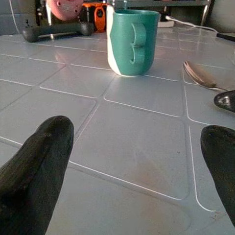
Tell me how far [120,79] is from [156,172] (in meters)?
0.186

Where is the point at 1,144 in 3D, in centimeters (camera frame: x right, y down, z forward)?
(-10.7, 2.5, 18.6)

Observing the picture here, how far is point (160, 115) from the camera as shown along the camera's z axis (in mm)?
229

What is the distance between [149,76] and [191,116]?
123 millimetres

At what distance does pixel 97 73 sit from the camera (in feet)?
1.094

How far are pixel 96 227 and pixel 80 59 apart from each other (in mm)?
337

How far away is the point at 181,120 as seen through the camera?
0.221 m

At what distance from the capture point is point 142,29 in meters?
0.262

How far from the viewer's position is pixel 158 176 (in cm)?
15.6

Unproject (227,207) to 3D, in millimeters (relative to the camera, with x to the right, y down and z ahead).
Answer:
(43, 35, 77)

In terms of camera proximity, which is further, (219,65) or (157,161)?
(219,65)

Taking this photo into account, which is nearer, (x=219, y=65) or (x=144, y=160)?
(x=144, y=160)

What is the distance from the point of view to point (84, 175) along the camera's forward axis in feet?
0.511

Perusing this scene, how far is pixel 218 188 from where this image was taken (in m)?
0.083

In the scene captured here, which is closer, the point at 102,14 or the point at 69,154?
the point at 69,154

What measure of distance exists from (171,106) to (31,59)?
30.2 cm

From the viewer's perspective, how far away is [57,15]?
1.935 ft

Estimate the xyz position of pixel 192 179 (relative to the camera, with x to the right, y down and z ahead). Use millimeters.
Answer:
(59, 49, 153)

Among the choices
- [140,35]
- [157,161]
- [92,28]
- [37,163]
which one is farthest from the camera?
[92,28]

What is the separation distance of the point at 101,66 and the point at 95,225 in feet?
0.939

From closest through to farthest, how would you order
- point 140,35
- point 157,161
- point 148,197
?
point 148,197
point 157,161
point 140,35

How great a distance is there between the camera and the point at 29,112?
0.233 meters

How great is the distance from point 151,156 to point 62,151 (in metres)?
0.104
